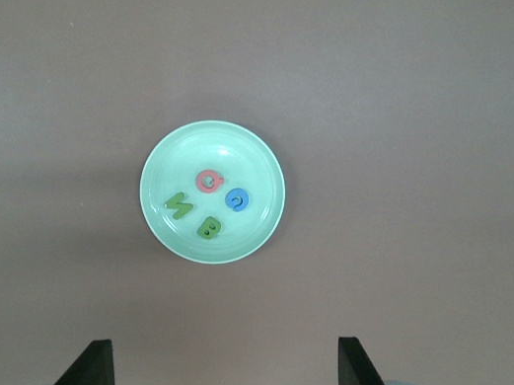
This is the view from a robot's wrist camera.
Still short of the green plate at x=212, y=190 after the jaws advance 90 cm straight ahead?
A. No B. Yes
A
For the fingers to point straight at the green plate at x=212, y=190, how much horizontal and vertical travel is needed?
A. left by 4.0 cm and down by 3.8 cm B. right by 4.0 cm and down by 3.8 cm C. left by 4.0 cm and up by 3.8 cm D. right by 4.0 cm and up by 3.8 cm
C
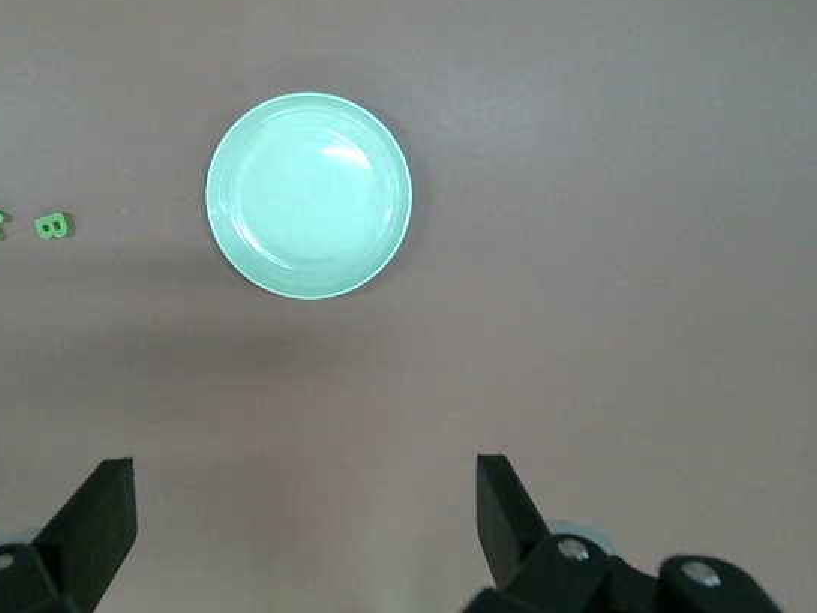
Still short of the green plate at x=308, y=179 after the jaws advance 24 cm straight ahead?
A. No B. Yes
B
